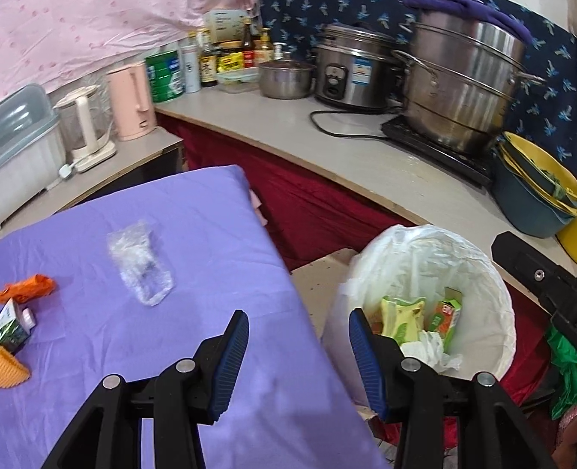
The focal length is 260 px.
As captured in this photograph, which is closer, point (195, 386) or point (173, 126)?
point (195, 386)

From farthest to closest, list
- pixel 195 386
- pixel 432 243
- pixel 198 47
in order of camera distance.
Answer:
pixel 198 47 > pixel 432 243 > pixel 195 386

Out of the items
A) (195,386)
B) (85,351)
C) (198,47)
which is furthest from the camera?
(198,47)

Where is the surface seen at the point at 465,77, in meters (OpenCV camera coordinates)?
(0.332, -0.305, 0.349)

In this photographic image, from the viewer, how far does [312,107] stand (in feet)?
2.304

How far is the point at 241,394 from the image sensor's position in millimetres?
226

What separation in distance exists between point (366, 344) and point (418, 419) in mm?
42

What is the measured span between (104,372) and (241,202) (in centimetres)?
33.2

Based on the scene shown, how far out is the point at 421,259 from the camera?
1.215 feet

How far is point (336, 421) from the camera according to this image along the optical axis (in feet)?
0.693

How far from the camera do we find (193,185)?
46.2 cm

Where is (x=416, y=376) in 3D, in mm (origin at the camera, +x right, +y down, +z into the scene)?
(39, 43, 65)

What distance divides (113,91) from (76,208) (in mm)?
429

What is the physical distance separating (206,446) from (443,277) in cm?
40.7

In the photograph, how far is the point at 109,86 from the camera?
0.570m

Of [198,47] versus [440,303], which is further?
[198,47]

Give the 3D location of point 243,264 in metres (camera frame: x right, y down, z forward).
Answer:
(-0.061, 0.039, 0.346)

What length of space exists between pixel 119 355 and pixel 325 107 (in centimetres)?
76.4

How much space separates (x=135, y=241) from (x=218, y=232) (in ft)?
0.409

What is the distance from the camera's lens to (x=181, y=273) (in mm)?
326

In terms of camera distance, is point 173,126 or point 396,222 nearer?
point 396,222

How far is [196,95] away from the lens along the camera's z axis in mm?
814

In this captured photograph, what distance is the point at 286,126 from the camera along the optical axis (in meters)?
0.587
